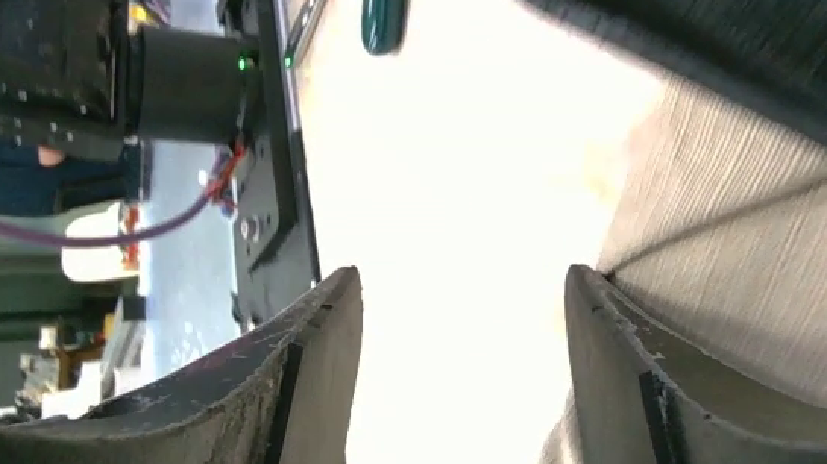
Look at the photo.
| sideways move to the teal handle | left: 3.0 centimeters |
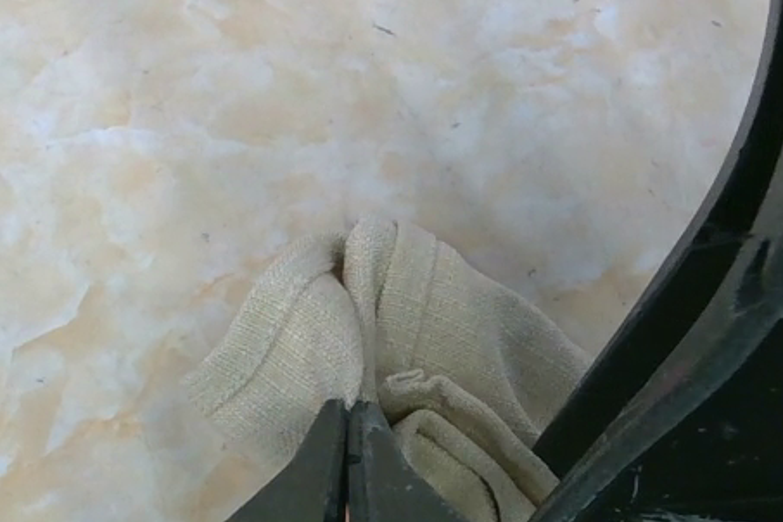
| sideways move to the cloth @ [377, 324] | right: 0.6 centimeters |
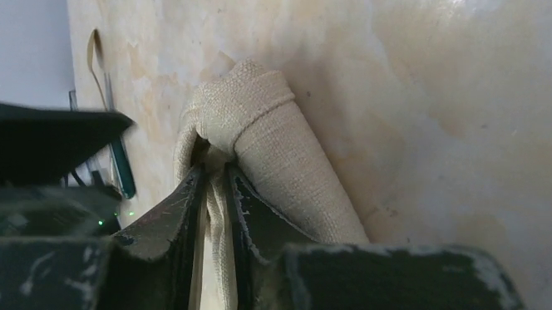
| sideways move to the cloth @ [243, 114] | right: 1.0 centimeters |
